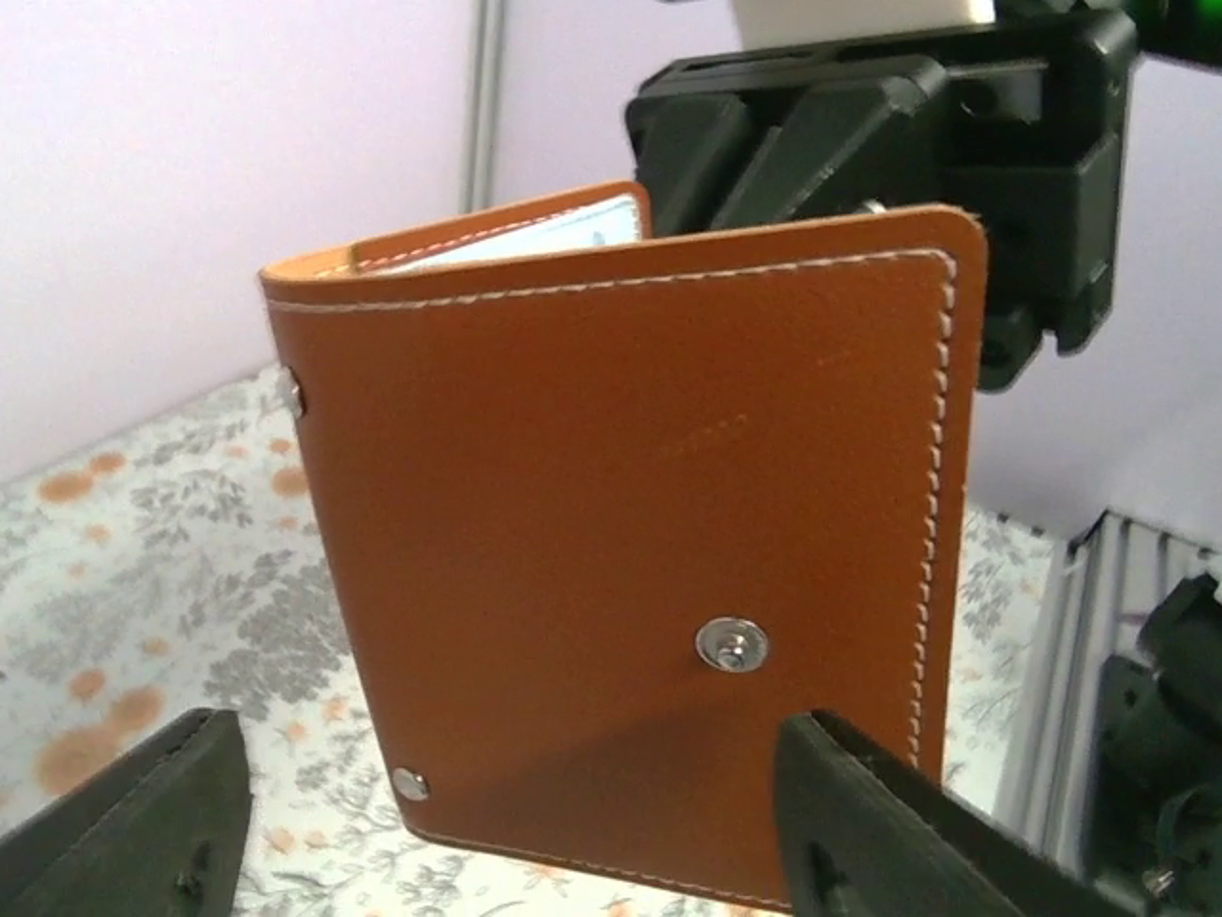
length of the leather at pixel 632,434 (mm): 117
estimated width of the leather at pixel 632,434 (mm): 82
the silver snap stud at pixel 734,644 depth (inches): 4
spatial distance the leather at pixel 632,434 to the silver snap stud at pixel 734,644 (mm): 33
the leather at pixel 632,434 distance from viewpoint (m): 0.10
